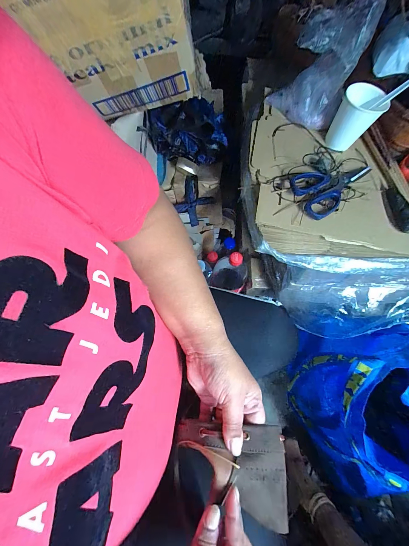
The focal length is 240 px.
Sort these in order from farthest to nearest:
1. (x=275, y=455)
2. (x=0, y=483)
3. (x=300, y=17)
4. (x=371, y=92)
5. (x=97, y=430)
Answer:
1. (x=300, y=17)
2. (x=371, y=92)
3. (x=275, y=455)
4. (x=97, y=430)
5. (x=0, y=483)

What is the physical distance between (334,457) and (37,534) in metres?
0.620

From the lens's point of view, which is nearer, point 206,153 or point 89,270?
point 89,270

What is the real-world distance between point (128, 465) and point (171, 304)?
0.147 meters

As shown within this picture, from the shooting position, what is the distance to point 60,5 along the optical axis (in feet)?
0.902

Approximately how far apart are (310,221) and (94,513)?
0.429 meters

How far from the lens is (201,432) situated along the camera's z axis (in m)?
0.274

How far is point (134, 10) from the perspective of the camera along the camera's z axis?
290 mm

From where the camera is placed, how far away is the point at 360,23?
0.350m

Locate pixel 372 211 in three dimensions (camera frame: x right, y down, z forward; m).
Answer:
(0.294, -0.108, 0.423)

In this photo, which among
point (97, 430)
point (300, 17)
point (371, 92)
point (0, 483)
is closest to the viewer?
point (0, 483)

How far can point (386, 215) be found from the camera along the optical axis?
0.422 metres

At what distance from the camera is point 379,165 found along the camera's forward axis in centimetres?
45.5

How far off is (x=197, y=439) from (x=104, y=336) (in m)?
0.195

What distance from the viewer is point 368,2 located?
332 millimetres

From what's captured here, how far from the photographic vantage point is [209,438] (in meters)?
0.268

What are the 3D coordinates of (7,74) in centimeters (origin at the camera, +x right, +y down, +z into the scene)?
(-9.6, -9.6, 11.8)

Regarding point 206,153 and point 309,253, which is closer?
point 309,253

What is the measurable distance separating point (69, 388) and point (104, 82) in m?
0.426

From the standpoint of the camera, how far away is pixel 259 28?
0.617 meters

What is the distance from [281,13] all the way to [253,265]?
1.945ft

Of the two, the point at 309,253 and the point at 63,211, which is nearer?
the point at 63,211

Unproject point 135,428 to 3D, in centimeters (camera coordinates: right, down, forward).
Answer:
(-5.7, 12.8, 20.1)
